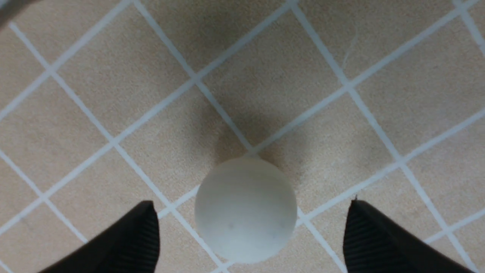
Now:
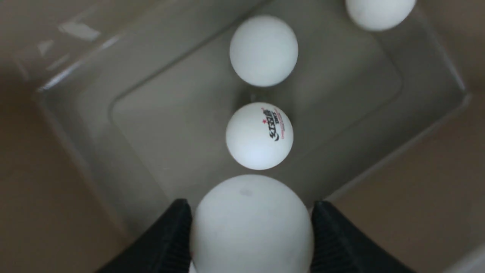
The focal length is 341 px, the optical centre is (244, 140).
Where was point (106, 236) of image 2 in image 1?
out of view
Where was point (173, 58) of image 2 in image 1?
out of view
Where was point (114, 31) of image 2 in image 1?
out of view
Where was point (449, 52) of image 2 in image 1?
out of view
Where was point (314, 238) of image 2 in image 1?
on the gripper
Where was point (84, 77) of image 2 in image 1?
out of view
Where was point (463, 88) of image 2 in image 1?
out of view
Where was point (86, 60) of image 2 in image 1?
out of view
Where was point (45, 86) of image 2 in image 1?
out of view
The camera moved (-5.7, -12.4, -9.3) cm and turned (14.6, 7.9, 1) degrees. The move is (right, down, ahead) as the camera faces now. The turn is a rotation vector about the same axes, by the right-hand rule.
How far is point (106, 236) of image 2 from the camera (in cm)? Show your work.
In image 1: out of view, so can't triangulate
Depth: about 20.3 cm
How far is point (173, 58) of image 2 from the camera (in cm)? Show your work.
In image 1: out of view, so can't triangulate
Depth: about 21.7 cm
